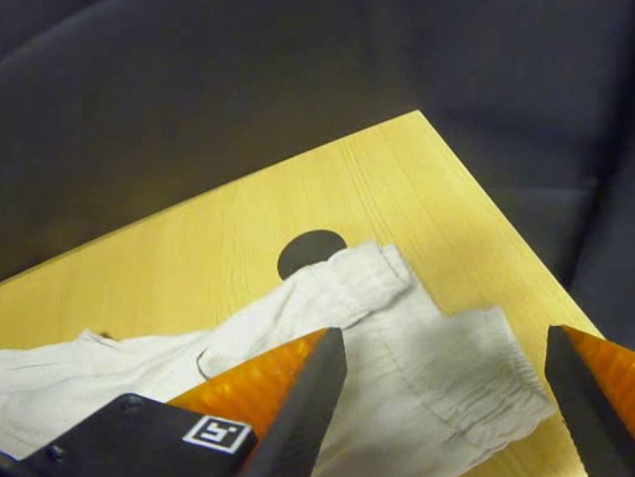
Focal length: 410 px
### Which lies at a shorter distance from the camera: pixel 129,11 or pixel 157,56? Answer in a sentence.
Pixel 129,11 is closer to the camera.

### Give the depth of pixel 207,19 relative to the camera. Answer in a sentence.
The camera is 9.4 inches from pixel 207,19.

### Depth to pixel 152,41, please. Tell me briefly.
About 9.7 inches.

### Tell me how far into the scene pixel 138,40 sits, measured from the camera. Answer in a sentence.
The camera is 9.6 inches from pixel 138,40.

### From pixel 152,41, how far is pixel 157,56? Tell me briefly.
Roughly 0.6 inches.

